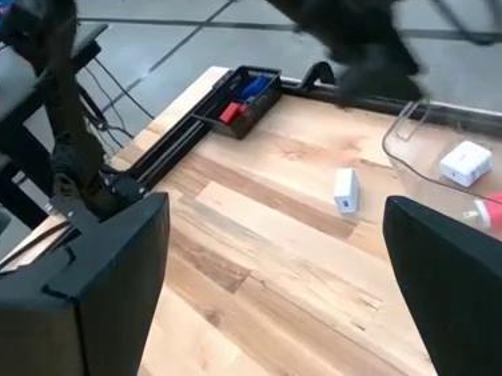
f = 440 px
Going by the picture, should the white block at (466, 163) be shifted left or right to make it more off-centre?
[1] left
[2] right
[2]
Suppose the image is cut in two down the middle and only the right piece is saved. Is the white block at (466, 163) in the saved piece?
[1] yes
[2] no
[1]
